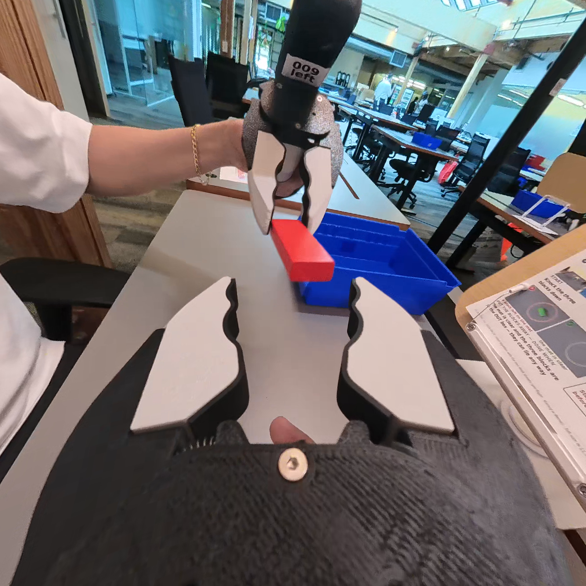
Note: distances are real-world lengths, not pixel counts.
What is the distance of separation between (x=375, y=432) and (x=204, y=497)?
0.149 ft

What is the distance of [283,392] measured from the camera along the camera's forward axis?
332 mm

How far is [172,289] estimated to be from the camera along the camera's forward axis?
0.42 m

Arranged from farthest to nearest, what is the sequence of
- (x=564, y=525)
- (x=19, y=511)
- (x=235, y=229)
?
1. (x=235, y=229)
2. (x=564, y=525)
3. (x=19, y=511)

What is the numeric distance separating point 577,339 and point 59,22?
14.485 ft

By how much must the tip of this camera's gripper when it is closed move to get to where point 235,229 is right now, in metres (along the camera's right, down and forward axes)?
(-0.142, -0.151, 0.465)

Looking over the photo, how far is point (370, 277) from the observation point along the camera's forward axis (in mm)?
422

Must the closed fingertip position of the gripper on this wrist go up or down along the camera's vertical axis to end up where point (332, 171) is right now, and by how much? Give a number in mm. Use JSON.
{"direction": "up", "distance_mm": 109}

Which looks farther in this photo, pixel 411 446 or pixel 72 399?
pixel 72 399

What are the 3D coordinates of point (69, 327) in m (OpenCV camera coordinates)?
(-0.437, 0.067, 0.480)

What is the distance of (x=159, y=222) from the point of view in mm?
1840

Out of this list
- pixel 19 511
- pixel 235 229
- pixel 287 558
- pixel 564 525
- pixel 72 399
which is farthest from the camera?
pixel 235 229

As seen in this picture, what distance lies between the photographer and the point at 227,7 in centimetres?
359.4

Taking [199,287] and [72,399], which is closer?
[72,399]

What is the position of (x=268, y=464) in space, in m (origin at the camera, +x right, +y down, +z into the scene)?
(-0.005, 0.035, 0.050)

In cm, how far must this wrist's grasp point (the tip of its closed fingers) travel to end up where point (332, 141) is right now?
17.5

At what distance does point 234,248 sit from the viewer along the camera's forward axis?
546 millimetres

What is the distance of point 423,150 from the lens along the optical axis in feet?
9.29

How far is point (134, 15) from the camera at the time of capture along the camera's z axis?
3.75 metres

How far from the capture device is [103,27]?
11.352 ft

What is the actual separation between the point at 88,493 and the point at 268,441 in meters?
0.27

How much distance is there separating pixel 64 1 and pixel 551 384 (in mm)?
4945

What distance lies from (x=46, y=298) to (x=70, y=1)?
448.8 cm

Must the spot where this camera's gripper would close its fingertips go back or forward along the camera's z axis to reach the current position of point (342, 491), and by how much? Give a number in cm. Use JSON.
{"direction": "back", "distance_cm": 9.9}

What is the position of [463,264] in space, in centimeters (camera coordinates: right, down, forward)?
(169.1, -28.1, 244.4)

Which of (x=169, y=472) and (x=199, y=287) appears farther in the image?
(x=199, y=287)

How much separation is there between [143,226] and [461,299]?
1.97 metres
